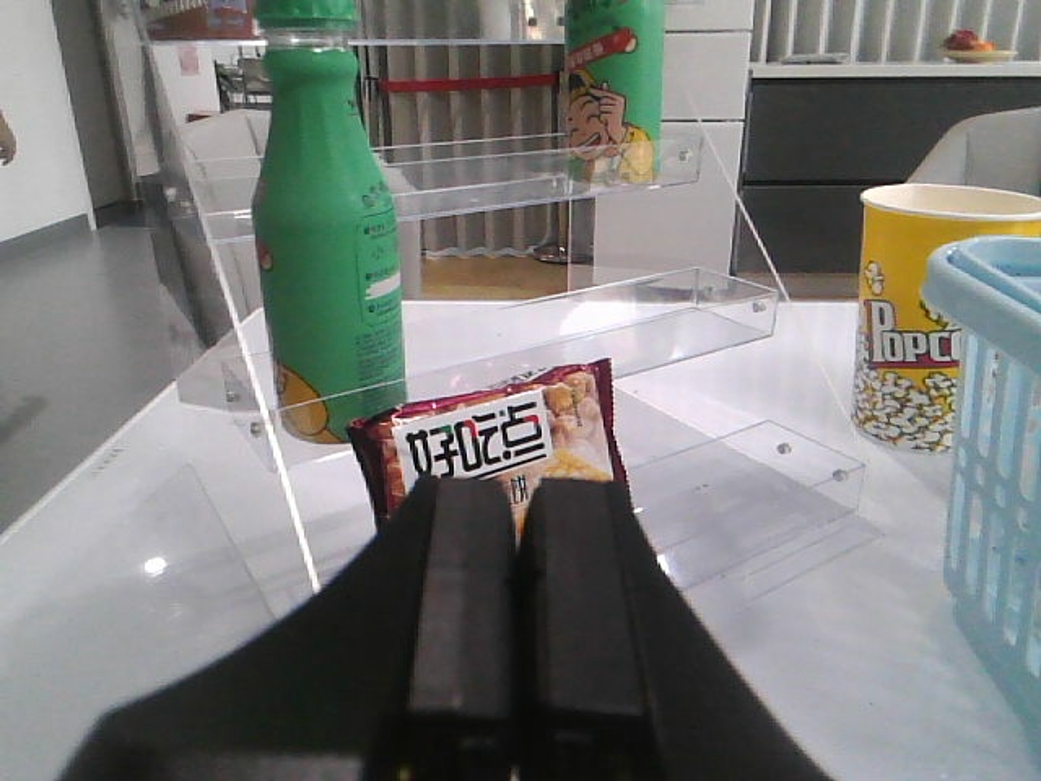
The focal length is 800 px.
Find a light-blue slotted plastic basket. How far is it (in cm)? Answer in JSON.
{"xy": [981, 280], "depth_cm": 33.7}
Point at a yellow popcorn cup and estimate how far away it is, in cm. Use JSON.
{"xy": [908, 349], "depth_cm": 55.7}
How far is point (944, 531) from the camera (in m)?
0.49
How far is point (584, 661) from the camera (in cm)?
7.4
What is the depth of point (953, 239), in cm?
52.4
